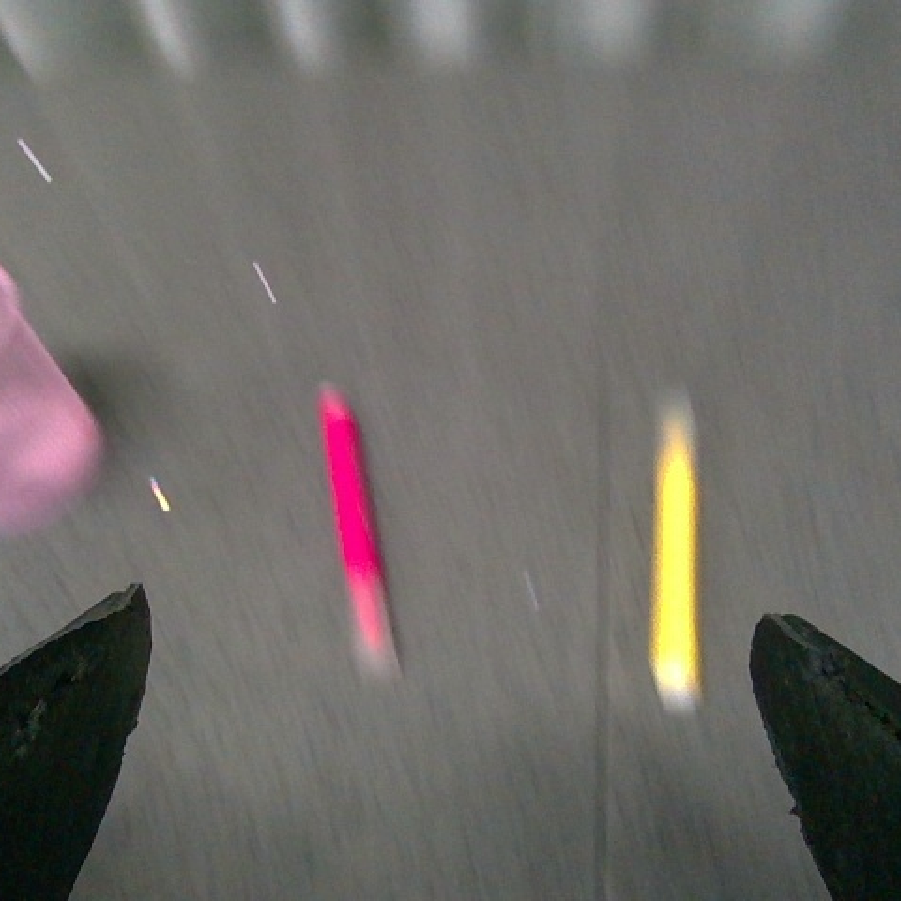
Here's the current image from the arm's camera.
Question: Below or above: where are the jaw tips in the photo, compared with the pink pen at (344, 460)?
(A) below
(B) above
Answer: (A) below

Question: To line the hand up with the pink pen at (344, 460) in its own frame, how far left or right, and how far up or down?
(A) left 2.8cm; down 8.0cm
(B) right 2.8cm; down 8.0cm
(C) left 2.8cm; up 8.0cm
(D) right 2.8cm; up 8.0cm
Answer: (A) left 2.8cm; down 8.0cm

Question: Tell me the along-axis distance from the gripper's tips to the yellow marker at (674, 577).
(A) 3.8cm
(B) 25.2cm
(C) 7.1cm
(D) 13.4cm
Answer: (D) 13.4cm

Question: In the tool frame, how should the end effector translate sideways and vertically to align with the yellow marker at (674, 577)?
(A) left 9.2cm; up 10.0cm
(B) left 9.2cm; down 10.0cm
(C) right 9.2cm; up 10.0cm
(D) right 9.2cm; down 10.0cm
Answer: (D) right 9.2cm; down 10.0cm

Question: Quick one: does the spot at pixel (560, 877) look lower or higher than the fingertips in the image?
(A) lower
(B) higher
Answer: (A) lower

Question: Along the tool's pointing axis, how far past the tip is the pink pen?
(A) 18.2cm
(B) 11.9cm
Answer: (A) 18.2cm

